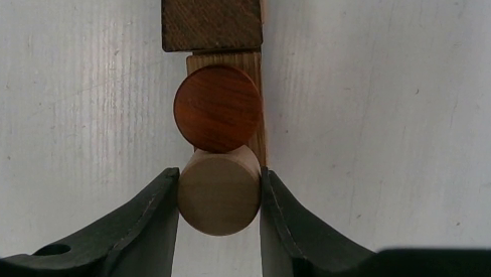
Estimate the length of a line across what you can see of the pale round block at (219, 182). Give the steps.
Actual size ~ 2.9 cm
Opposite edges: (219, 154), (219, 235)
Apparent size = 235 - 154 = 81 px
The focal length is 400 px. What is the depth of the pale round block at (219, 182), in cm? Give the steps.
Distance = focal length * actual size / apparent size = 400 * 2.9 / 81 = 14.3 cm
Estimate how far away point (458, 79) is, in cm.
20.0
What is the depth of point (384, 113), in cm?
20.4
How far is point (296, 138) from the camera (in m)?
0.21
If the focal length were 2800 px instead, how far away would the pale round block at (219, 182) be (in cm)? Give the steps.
Distance = focal length * actual size / apparent size = 2800 * 2.9 / 81 = 100.2 cm
